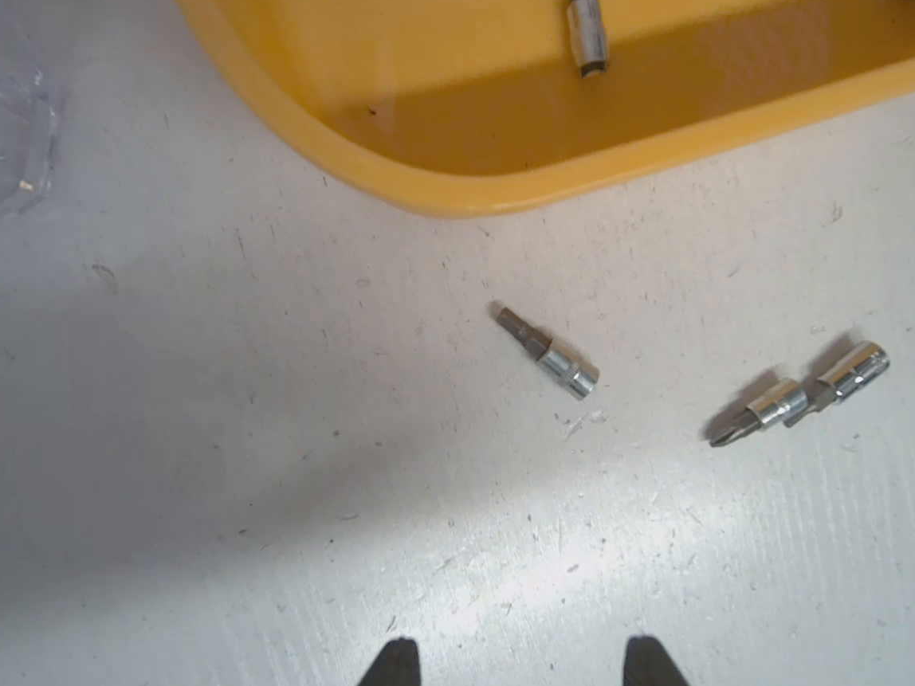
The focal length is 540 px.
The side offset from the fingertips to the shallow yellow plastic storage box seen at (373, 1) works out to 0.029 m left.
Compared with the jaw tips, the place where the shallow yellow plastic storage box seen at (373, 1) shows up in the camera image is higher.
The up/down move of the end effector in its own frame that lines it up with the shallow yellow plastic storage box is 0.098 m up.
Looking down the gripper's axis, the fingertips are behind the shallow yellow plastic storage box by 0.115 m.
